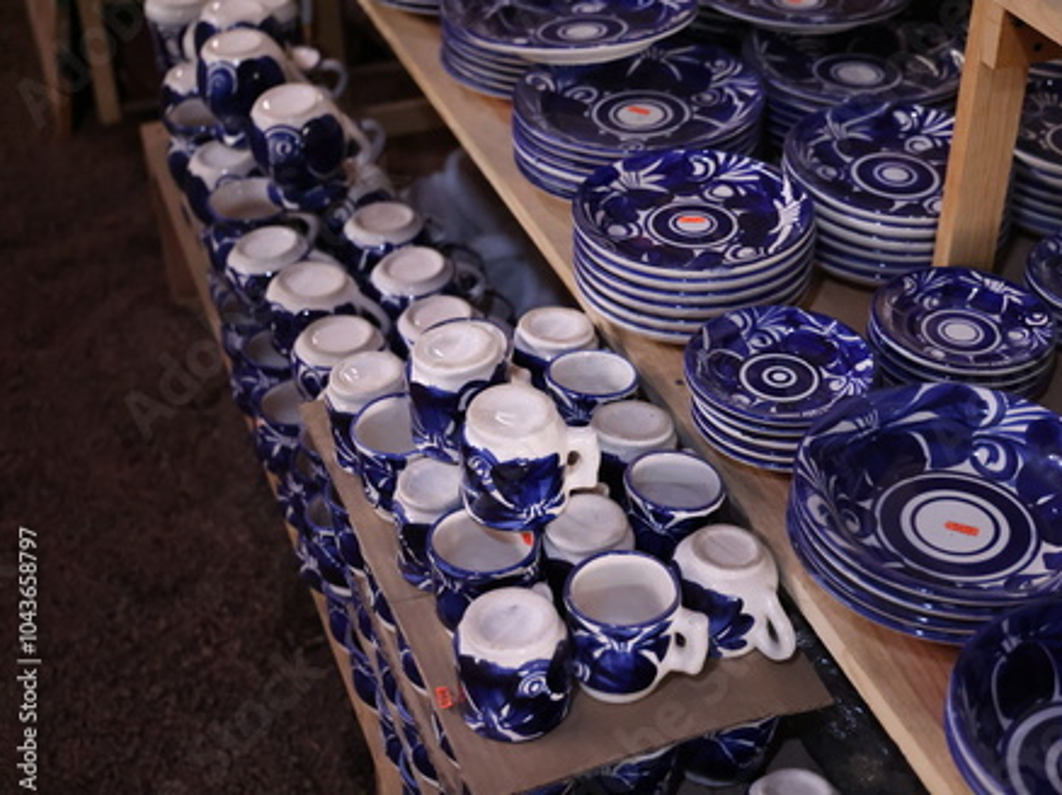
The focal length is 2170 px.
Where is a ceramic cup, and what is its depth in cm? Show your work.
Pixel: (512, 665)
Endpoints: (507, 587), (517, 740)
Apparent size = sqrt((517 - 507)^2 + (740 - 587)^2) = 153 px
Actual size: about 10.6 cm
Depth = focal length * actual size / apparent size = 2170 * 10.6 / 153 = 150.3 cm
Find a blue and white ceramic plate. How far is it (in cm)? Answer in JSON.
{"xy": [961, 493], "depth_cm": 149.9}
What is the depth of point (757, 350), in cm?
164.8
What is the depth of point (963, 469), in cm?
151.4
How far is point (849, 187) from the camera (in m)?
1.783
